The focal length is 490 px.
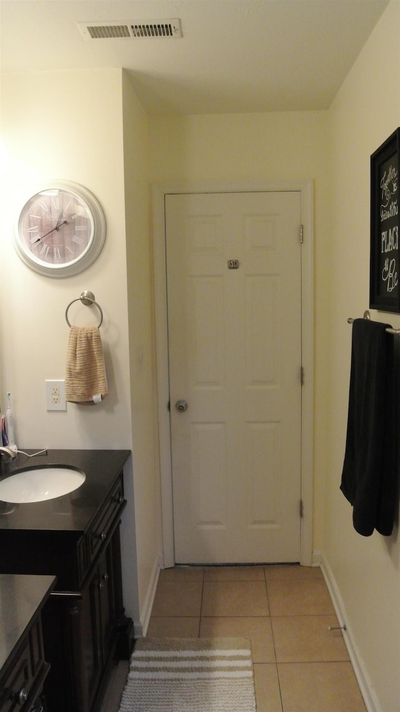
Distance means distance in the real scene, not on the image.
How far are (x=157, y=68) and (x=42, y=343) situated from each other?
119cm

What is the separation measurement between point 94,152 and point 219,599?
7.07 ft

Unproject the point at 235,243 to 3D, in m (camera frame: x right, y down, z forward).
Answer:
(0.19, -0.58, 2.52)

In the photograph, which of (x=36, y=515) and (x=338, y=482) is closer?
(x=36, y=515)

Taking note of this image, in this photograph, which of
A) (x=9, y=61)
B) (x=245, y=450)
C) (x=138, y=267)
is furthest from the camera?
(x=245, y=450)

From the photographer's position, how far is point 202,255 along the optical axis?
8.30ft

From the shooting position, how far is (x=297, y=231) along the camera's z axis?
250 centimetres

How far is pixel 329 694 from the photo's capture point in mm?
1865

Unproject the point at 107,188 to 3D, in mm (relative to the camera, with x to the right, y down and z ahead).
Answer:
(-369, -665, 1940)

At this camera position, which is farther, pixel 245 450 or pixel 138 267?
pixel 245 450

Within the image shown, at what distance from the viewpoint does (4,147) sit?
195 centimetres

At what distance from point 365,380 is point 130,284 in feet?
3.32

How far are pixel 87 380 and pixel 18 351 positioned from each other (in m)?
0.36

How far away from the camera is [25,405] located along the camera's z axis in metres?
2.04

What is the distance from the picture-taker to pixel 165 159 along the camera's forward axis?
2504mm

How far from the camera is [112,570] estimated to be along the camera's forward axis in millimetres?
1932

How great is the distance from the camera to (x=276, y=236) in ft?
8.24

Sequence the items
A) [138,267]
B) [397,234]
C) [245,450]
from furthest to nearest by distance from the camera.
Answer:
1. [245,450]
2. [138,267]
3. [397,234]

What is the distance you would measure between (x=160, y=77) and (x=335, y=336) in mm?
1388

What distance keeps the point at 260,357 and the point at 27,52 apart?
1666 mm

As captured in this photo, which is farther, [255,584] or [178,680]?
[255,584]

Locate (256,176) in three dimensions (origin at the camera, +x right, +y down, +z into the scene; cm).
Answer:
(29, -92, 249)

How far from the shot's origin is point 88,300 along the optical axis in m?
1.94
